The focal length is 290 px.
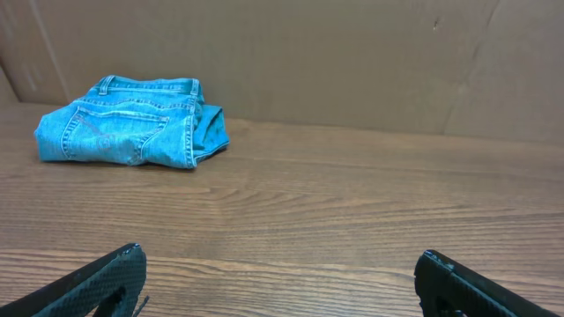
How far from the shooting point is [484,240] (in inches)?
13.89

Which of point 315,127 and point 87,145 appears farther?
point 315,127

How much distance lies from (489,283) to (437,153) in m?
0.54

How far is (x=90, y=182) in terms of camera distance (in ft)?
1.26

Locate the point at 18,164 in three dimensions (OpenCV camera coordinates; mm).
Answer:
(-382, 7, 408)

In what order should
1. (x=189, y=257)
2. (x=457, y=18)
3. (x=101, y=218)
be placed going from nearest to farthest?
(x=189, y=257)
(x=101, y=218)
(x=457, y=18)

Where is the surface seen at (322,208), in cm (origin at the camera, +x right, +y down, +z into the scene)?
(5.3, 6.5, 38.2)

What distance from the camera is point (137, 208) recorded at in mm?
349

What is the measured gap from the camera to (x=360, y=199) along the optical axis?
0.41 meters

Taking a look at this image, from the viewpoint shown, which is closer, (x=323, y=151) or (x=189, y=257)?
(x=189, y=257)

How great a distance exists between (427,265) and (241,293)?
0.21m

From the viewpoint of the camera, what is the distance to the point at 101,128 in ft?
1.42

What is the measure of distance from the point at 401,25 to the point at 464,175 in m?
0.29

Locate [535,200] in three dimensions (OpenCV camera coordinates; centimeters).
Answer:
(39.2, 6.4, 44.0)

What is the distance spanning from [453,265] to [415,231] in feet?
1.02

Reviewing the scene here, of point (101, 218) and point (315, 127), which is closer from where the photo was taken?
point (101, 218)

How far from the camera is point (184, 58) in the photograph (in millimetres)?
552

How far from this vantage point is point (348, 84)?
574mm

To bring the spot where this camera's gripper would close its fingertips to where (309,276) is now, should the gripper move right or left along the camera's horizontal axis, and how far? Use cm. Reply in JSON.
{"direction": "right", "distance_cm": 2.8}

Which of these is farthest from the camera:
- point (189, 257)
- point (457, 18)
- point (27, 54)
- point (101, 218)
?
point (27, 54)

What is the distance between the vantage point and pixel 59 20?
520mm

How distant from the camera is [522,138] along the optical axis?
0.64 meters

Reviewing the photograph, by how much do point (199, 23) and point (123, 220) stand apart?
37.2 centimetres

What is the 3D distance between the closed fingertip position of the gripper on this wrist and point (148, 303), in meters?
0.21

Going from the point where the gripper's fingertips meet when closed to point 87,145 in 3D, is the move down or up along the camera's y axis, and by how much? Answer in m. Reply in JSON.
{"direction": "up", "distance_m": 0.053}

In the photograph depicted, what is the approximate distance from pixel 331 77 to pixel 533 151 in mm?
457

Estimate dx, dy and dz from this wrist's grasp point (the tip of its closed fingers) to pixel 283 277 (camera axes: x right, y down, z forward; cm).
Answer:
(0.1, 8.4, 18.7)
